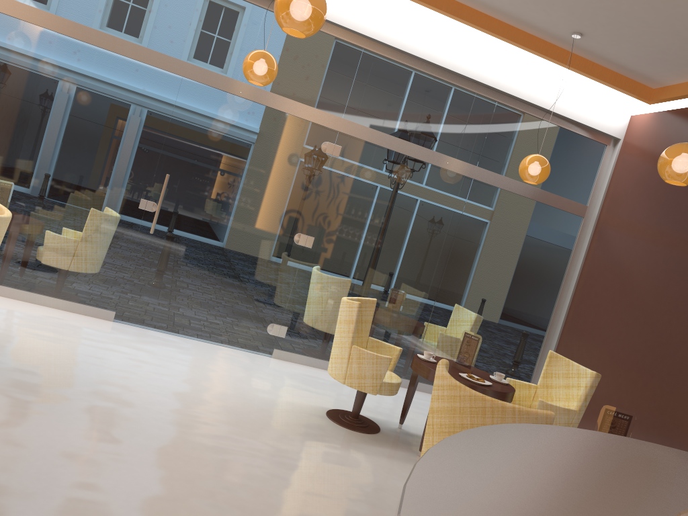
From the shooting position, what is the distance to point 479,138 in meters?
6.67

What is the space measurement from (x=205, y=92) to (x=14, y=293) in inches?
104

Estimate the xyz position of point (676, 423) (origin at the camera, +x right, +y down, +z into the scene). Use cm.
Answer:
(298, 148, 533)

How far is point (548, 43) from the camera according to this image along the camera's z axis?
6.17 meters

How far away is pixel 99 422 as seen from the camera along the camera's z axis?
357 centimetres

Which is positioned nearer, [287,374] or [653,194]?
[287,374]

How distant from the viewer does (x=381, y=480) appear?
3974 millimetres

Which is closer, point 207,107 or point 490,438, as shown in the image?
point 490,438

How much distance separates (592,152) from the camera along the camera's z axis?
707cm

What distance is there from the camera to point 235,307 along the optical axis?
6.19 meters

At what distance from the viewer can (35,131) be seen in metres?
5.51

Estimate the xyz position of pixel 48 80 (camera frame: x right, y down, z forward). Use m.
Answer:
(-2.72, -1.64, 5.48)

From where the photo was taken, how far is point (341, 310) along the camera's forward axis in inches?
191

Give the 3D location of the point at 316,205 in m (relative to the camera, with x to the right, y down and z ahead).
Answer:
(-0.29, -0.56, 6.28)

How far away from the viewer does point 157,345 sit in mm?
5553

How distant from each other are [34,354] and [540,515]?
416 centimetres

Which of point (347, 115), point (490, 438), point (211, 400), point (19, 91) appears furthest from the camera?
point (347, 115)

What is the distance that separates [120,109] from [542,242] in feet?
15.9

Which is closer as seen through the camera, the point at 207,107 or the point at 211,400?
the point at 211,400

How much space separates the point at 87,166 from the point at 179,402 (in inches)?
105

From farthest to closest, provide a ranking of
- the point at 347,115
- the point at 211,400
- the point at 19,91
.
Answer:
1. the point at 347,115
2. the point at 19,91
3. the point at 211,400

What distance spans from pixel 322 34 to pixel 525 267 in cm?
349

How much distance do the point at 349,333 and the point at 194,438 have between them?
1.49 metres
